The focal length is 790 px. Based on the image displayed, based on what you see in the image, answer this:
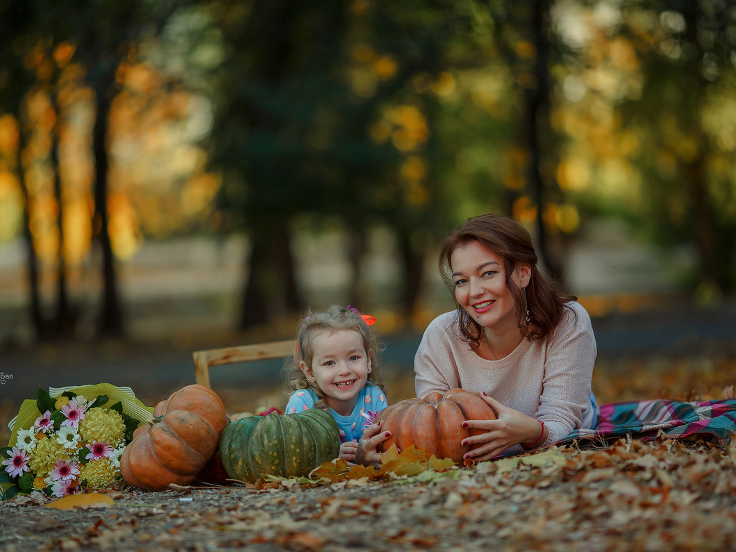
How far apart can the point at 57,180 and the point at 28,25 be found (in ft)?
24.9

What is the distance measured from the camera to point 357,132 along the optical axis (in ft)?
46.4

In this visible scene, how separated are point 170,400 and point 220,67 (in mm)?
11680

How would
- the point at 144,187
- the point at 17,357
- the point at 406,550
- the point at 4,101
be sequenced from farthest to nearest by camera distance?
the point at 144,187
the point at 17,357
the point at 4,101
the point at 406,550

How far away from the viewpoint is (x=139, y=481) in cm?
426

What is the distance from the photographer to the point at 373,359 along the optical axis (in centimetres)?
482

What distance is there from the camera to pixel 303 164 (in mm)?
13961

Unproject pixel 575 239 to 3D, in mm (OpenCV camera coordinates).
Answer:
(9917, -1761, 37947)

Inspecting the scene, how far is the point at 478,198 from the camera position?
2164cm

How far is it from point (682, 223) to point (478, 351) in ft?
66.3

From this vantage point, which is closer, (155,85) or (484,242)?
(484,242)

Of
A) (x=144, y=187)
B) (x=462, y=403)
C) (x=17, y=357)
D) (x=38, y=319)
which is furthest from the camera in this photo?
(x=144, y=187)

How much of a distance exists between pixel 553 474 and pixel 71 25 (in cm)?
963

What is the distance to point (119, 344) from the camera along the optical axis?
17776 mm

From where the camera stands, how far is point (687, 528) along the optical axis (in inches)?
109

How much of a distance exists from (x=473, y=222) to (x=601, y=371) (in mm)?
6000

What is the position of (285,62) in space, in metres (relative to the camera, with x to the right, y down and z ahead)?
(-1.65, -4.29, 15.92)

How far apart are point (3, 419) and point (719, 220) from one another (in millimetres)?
19837

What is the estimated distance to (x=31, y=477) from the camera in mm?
4439

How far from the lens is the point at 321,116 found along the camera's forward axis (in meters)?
13.8

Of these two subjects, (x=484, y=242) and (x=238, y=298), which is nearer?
(x=484, y=242)

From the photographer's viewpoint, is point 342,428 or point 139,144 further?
point 139,144

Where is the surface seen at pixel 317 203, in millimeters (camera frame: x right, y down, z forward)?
(-911, -1320, 14351)
